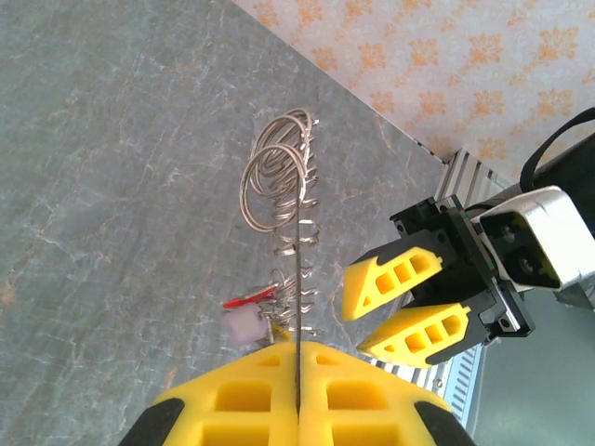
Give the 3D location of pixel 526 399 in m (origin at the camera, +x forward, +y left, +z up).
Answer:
(0.516, -0.333, -0.250)

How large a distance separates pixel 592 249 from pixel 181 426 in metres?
0.183

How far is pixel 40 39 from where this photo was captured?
46.5 centimetres

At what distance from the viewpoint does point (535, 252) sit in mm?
168

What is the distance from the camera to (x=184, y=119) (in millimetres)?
497

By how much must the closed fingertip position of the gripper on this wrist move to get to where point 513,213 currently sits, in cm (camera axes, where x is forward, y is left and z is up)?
(7.5, -10.1, 4.0)

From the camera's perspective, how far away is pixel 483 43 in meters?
0.567

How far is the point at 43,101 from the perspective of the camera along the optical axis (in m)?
0.431

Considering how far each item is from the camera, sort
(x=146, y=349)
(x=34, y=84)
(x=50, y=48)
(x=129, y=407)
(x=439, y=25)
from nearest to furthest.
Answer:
(x=129, y=407) → (x=146, y=349) → (x=34, y=84) → (x=50, y=48) → (x=439, y=25)

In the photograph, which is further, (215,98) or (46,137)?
(215,98)

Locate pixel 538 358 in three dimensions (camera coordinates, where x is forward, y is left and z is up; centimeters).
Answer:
(55.8, -37.8, -20.7)

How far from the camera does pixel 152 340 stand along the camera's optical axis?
368 millimetres

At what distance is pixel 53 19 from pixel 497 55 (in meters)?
0.648

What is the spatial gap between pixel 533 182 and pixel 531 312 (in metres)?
0.439

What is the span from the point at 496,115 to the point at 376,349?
590 mm

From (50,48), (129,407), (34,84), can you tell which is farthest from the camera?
(50,48)

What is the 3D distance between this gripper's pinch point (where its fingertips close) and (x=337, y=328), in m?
0.373

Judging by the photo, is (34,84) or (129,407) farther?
(34,84)

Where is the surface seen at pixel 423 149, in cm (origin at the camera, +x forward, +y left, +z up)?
(66.6, -23.8, 13.6)

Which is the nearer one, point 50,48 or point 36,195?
point 36,195

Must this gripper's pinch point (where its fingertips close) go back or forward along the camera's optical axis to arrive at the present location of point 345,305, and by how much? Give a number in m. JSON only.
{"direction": "forward", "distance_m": 0.125}

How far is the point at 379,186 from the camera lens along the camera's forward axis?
58.3 cm

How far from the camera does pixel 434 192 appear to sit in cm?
62.7

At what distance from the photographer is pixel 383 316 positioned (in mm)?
483

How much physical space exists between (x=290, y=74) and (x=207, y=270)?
37.5cm

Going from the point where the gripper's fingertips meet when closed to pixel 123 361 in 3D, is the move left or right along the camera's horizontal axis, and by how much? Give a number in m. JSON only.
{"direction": "left", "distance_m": 0.165}

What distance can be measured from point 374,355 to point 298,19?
660 millimetres
